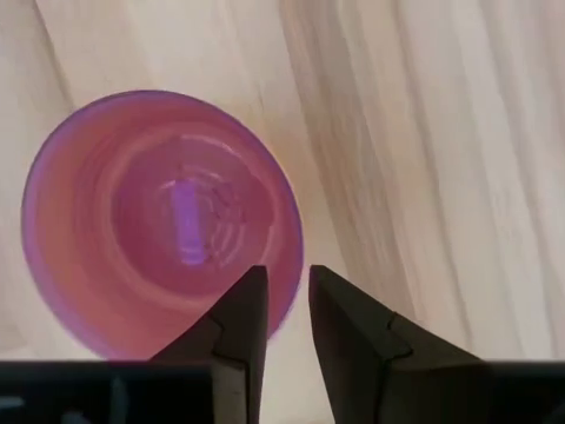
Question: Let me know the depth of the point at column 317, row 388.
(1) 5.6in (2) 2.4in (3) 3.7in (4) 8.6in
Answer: 4

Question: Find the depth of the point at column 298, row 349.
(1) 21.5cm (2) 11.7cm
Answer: 1

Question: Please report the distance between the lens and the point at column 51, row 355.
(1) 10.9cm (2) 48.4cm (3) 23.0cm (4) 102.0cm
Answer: 3

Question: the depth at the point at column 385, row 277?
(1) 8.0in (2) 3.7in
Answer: 1

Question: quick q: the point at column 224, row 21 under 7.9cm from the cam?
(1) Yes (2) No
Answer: 2

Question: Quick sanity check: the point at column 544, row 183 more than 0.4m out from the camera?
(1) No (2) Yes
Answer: 1

